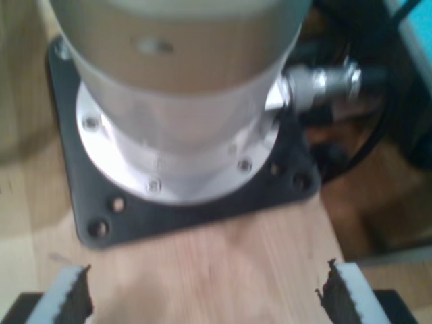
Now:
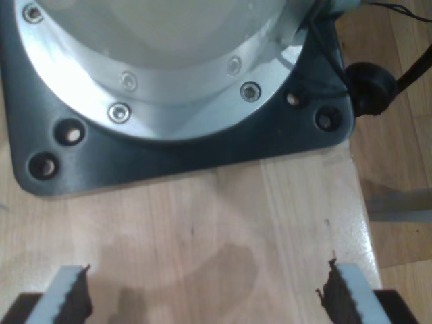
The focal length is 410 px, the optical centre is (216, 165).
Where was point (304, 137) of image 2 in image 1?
[286, 194]
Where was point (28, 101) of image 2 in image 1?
[87, 180]
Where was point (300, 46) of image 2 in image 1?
[275, 134]
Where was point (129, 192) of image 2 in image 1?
[161, 242]
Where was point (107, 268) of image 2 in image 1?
[147, 302]
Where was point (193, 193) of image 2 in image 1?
[208, 240]
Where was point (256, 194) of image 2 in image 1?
[255, 239]
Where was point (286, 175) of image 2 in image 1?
[276, 223]
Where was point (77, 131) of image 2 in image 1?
[123, 199]
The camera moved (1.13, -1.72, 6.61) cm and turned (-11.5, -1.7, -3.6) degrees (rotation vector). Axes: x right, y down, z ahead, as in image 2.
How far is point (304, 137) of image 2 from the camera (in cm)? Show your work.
Same point in image 1: (286, 194)
Lens distortion: small
With the camera's turn undone = (286, 194) rotated by (11.5, 1.7, 3.6) degrees = (300, 116)
Shift in y = 116 - 137 = -21 px
Pixels from centre = 116 - 165 = -49 px
Depth = (focal length × move down - pixels from centre × move ahead) / shift = (410 × (-1.72) - (-49) × 6.61) / (-21) = (-705.2 - (-323.89)) / (-21) = -381.31 / (-21) = 18.2 cm
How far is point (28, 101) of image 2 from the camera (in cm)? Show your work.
Same point in image 1: (87, 180)
Lens distortion: small
With the camera's turn undone = (87, 180) rotated by (11.5, 1.7, 3.6) degrees = (100, 90)
Shift in x = 100 - 28 = 72 px
Pixels from centre = 100 - 216 = -116 px
Depth = (focal length × move right - pixels from centre × move ahead) / shift = (410 × 1.13 - (-116) × 6.61) / 72 = (463.3 - (-766.76)) / 72 = 1230.06 / 72 = 17.1 cm
